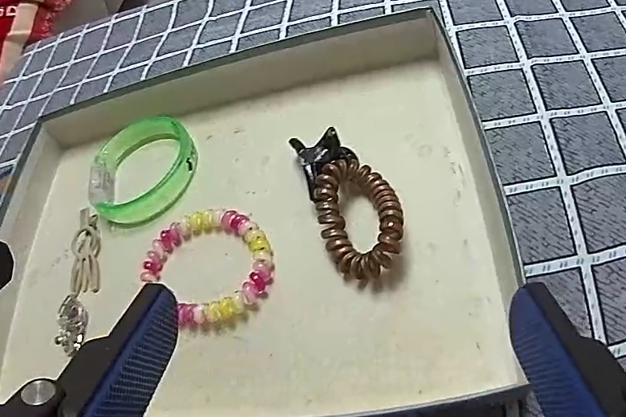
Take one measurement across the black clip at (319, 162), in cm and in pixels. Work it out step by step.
Real size: about 2.7 cm
Endpoints: (302, 169), (352, 150)
Size in the image = sqrt((352 - 302)^2 + (169 - 150)^2) = 53 px
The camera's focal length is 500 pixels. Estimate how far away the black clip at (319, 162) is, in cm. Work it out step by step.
Depth = focal length * real size / size in the image = 500 * 2.7 / 53 = 25.5 cm
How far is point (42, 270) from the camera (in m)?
0.267
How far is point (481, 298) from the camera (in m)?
0.196
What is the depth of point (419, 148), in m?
0.253
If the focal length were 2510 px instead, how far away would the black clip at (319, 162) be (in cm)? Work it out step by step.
Depth = focal length * real size / size in the image = 2510 * 2.7 / 53 = 127.9 cm
